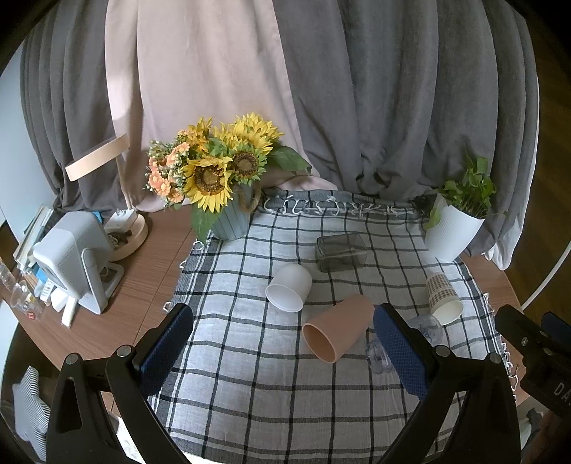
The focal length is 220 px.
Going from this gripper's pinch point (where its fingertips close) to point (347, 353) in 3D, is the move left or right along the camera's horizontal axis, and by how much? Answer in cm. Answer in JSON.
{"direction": "right", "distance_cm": 10.6}

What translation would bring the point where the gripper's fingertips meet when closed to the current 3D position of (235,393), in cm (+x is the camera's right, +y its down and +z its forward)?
(-7.1, 19.3, 13.7)

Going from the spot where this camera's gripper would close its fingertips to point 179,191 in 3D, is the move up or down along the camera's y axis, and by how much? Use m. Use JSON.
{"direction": "up", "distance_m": 0.120}

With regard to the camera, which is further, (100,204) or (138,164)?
(100,204)

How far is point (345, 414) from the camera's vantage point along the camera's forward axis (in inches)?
9.42

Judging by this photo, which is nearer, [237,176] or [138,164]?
[237,176]

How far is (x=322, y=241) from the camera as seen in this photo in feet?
1.443

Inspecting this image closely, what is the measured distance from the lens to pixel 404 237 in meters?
0.524

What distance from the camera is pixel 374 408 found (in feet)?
0.787

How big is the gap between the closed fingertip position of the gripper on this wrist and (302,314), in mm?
263

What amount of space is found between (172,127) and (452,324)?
0.781 m

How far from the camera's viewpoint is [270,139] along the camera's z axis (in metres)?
0.408

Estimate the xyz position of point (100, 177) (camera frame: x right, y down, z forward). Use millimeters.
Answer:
(-689, -243, 586)

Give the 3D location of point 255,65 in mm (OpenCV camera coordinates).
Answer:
(-59, -374, 348)

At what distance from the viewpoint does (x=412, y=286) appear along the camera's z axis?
1.346 feet

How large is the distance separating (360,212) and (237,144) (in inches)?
14.77

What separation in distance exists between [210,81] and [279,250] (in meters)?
0.436

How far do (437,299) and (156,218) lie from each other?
75.6 cm

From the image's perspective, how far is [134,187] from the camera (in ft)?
1.933

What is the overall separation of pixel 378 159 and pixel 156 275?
0.617 metres

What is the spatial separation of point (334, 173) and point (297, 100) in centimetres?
23.8

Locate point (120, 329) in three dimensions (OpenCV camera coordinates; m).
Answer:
(-0.331, 0.178, 0.330)

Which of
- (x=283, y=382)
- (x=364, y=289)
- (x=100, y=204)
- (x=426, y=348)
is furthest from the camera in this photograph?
(x=100, y=204)

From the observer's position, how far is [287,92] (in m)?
0.467

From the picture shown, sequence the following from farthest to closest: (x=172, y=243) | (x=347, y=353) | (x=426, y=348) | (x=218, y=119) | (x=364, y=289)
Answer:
(x=172, y=243) → (x=218, y=119) → (x=364, y=289) → (x=347, y=353) → (x=426, y=348)

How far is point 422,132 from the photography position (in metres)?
0.382
